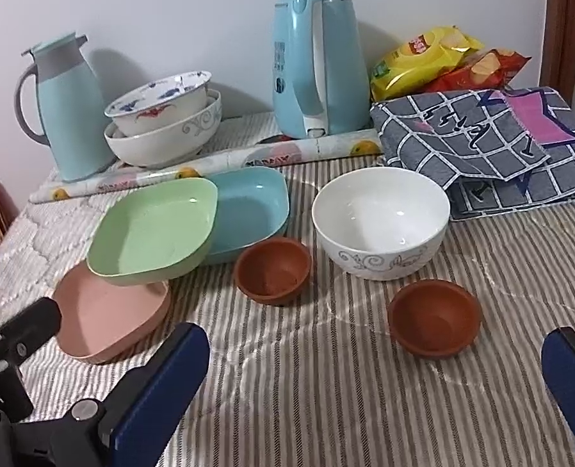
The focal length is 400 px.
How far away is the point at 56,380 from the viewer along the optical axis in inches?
13.10

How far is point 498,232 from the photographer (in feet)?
1.196

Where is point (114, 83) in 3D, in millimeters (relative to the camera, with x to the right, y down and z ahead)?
(-342, -271, 660)

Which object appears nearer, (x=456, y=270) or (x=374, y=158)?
(x=456, y=270)

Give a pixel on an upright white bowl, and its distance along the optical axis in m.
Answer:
(381,227), 0.380 m

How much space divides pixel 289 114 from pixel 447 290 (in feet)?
1.135

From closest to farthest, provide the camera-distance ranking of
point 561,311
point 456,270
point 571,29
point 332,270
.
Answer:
point 561,311 < point 456,270 < point 332,270 < point 571,29

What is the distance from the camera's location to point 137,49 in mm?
620

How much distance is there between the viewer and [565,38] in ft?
1.645

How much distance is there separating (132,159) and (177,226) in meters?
0.193

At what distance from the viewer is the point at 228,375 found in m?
0.313

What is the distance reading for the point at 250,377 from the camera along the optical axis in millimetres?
308

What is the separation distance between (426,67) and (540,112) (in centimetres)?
18.0

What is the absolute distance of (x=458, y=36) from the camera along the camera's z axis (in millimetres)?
486

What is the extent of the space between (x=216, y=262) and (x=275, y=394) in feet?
0.507

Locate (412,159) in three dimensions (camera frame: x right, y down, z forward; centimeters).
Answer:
(13.1, -7.9, 39.9)

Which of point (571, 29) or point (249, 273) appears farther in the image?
point (571, 29)

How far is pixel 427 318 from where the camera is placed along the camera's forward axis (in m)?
0.301

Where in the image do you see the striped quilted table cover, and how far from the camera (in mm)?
[367, 451], 243 mm
